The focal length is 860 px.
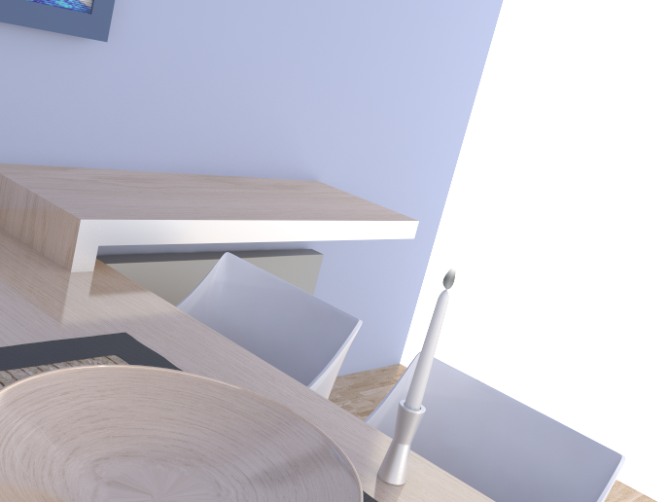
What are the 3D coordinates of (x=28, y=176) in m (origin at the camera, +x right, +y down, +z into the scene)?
(-0.75, -0.18, 2.10)

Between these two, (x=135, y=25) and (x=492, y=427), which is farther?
(x=135, y=25)

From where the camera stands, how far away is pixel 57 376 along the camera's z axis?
3.95 feet

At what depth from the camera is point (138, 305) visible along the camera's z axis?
1.78m

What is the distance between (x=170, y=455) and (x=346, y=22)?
81.4 inches

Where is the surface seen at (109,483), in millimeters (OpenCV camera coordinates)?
(-288, 296, 1098)

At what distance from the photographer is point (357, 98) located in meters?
3.12

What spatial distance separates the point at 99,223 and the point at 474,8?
6.97 ft

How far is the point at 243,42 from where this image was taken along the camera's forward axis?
2630mm

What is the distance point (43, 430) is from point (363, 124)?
225 centimetres

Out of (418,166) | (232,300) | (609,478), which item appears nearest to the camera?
(609,478)

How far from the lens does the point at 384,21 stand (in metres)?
3.09

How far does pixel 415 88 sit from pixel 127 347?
2103 millimetres

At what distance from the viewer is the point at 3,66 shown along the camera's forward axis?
6.82 ft

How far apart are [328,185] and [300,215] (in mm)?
640

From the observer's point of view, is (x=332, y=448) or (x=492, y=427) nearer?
(x=332, y=448)

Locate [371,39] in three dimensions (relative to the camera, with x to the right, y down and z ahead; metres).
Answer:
(0.13, -0.76, 3.07)

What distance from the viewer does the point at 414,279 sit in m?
3.84

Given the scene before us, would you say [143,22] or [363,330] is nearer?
[143,22]

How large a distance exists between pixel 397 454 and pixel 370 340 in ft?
7.97

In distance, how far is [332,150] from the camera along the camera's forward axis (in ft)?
10.2

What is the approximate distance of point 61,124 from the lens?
7.40 ft

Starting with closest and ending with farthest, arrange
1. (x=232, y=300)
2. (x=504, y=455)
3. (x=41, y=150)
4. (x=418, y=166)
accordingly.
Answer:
(x=504, y=455), (x=232, y=300), (x=41, y=150), (x=418, y=166)
